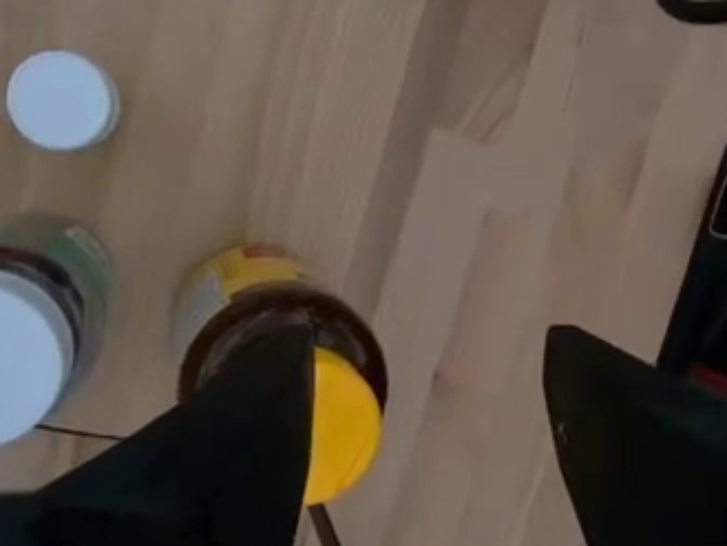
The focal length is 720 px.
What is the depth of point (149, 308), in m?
0.363
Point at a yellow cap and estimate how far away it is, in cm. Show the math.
Position in the image: (348, 427)
Edge pixels: (340, 492), (350, 366)
Span in the image = √((350 - 340)² + (492 - 366)²) = 126 px
Real span ≈ 4.0 cm
Distance from the camera = focal length × real span / span in the image = 720 × 4.0 / 126 = 22.9 cm
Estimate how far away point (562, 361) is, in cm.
9.8
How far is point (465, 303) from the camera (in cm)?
42.5
